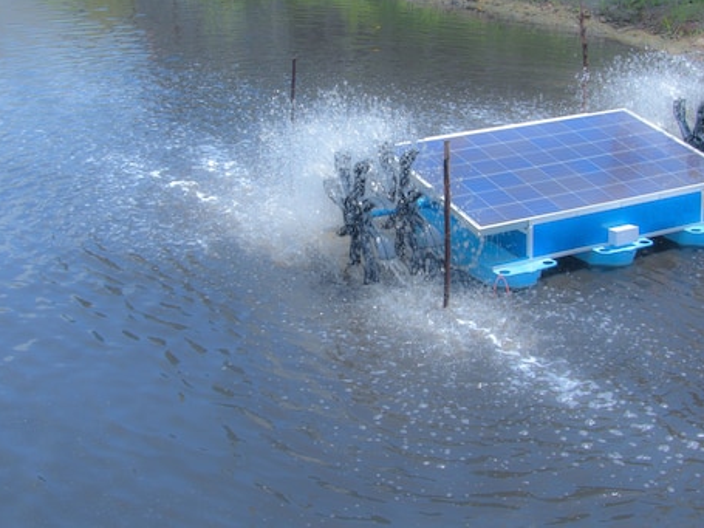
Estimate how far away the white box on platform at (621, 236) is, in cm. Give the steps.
Edges: (607, 239), (639, 233)
Actual span ≈ 38.0 cm
Span in the image = √((639 - 607)² + (239 - 233)²) = 33 px
Focal length ≈ 1140 px
Depth = focal length · actual span / span in the image = 1140 · 38.0 / 33 = 1312.7 cm
